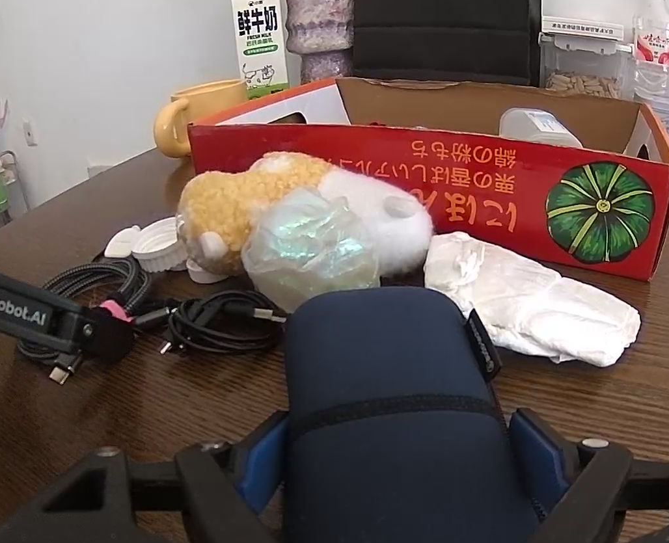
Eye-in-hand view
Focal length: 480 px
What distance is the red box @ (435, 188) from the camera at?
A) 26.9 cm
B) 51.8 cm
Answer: A
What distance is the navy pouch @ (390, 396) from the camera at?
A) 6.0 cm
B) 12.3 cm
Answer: B
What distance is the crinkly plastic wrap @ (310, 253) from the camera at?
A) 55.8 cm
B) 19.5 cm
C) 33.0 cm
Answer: B
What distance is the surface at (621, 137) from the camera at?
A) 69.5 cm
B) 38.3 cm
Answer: B
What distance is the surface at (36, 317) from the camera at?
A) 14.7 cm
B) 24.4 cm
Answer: A
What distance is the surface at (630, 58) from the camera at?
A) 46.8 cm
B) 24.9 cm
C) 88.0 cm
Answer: A
